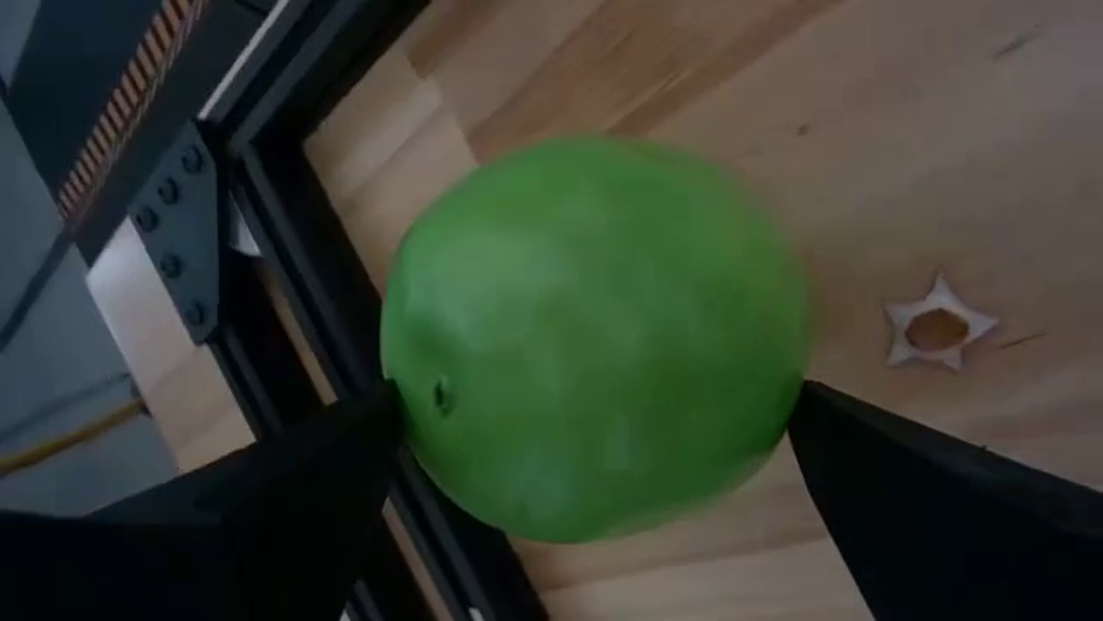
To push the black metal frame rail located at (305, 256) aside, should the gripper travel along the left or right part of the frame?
left
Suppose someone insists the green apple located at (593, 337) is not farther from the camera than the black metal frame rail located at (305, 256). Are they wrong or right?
right
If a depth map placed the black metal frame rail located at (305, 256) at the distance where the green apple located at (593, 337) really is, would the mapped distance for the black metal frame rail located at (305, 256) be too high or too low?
too low
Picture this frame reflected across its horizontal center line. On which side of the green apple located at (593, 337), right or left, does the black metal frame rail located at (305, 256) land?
left
